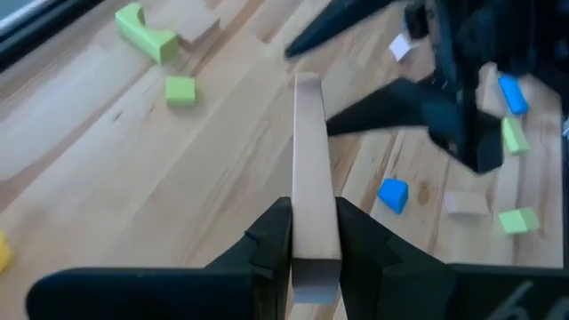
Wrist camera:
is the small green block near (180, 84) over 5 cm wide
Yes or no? No.
